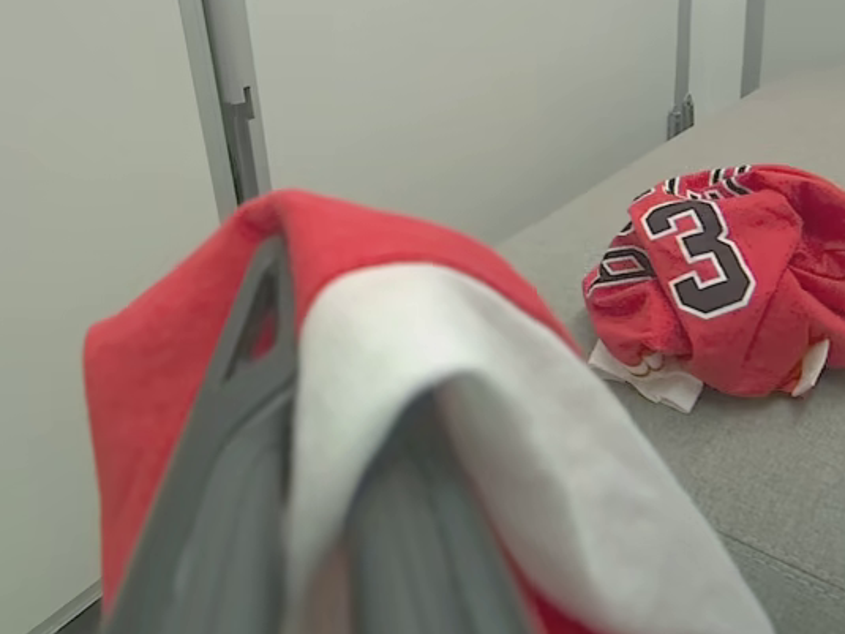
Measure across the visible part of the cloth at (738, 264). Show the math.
Real span ~ 13.7 cm
Endpoints: (724, 169), (758, 394)
Span in the image = sqrt((758 - 724)**2 + (394 - 169)**2) = 228 px
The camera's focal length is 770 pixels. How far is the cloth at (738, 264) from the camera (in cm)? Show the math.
Depth = focal length * real span / span in the image = 770 * 13.7 / 228 = 46.3 cm
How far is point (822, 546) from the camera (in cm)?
37.4
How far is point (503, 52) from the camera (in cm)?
109.6
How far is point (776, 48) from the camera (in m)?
1.365
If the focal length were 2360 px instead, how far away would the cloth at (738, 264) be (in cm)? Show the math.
Depth = focal length * real span / span in the image = 2360 * 13.7 / 228 = 141.8 cm
